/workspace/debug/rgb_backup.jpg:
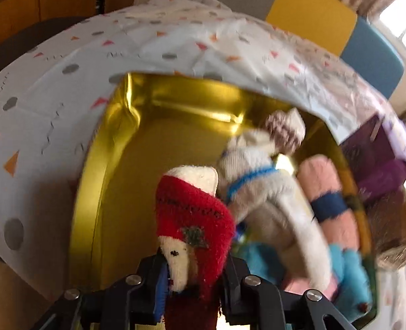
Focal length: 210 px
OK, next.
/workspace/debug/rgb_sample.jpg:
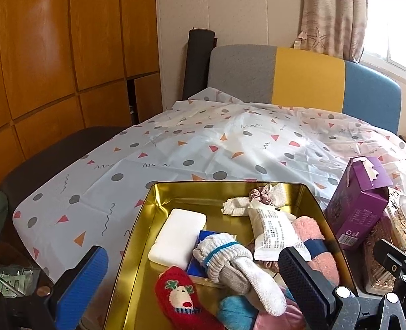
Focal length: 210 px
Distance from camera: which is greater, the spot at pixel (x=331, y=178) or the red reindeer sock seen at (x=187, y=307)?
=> The spot at pixel (x=331, y=178).
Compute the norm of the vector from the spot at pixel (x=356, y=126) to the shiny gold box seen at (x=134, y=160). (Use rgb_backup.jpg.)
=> Roughly 513 mm.
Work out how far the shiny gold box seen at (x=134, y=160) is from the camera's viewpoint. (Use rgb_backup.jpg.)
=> Roughly 197 mm.
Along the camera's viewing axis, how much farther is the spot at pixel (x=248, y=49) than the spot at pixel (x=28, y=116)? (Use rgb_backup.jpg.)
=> Roughly 206 mm.
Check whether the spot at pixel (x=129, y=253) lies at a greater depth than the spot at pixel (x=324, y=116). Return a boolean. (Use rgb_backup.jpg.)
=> False
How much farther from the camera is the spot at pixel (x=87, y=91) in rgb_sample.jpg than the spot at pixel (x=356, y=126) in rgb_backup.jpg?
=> 517 mm.
